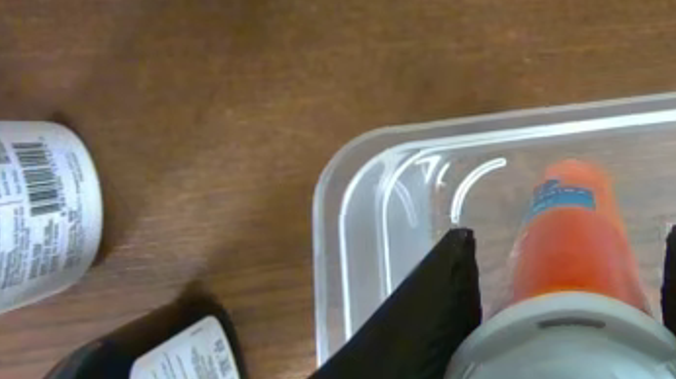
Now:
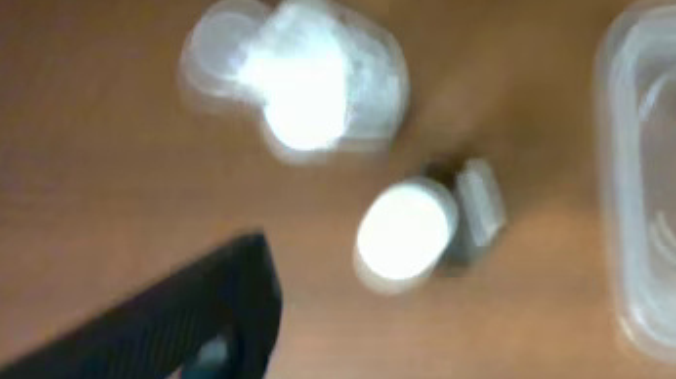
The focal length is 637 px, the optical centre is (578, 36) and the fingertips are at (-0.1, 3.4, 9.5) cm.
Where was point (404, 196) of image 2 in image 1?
out of view
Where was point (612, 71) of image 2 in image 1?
[340, 212]
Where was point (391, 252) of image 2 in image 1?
out of view
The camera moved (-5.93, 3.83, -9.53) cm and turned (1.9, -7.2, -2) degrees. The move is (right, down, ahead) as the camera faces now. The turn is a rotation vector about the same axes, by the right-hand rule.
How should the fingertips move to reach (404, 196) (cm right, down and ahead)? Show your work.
Match in image 1: out of view, so can't triangulate
Depth by eye: about 23.7 cm
Right of the camera = (x - centre x) * depth / focal length = (404 - 578) * 23.7 / 637 = -6.5 cm
Down from the camera = (y - centre y) * depth / focal length = (196 - 36) * 23.7 / 637 = 6.0 cm
From the fingertips = (right, down, depth) - fingertips = (-6.5, 6.0, 23.7) - (-0.1, 3.4, 9.5) = (-6.4, 2.6, 14.2) cm
Between the fingers? no
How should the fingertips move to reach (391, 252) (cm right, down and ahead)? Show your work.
Match in image 1: out of view, so can't triangulate
Depth by eye: about 23.3 cm
Right of the camera = (x - centre x) * depth / focal length = (391 - 578) * 23.3 / 637 = -6.8 cm
Down from the camera = (y - centre y) * depth / focal length = (252 - 36) * 23.3 / 637 = 7.9 cm
From the fingertips = (right, down, depth) - fingertips = (-6.8, 7.9, 23.3) - (-0.1, 3.4, 9.5) = (-6.7, 4.5, 13.8) cm
Between the fingers? no
